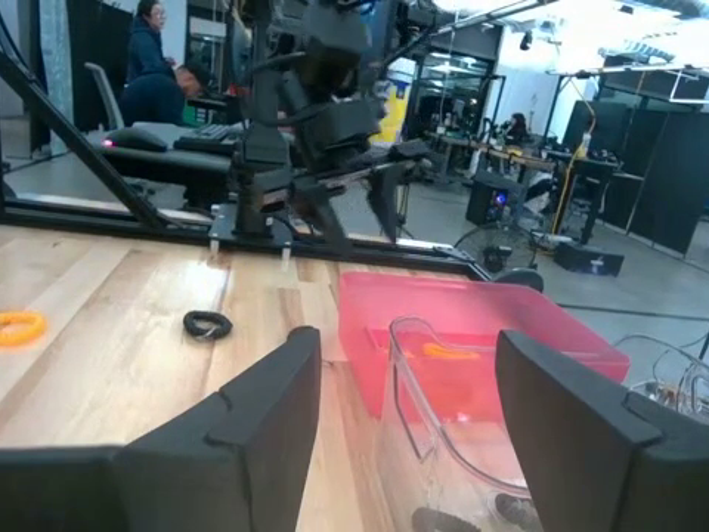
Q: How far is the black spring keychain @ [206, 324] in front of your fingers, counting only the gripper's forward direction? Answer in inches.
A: 13.7
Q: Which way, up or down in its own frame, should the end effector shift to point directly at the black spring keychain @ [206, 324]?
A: down
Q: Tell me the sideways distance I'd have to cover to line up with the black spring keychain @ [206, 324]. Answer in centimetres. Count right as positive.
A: -18.0
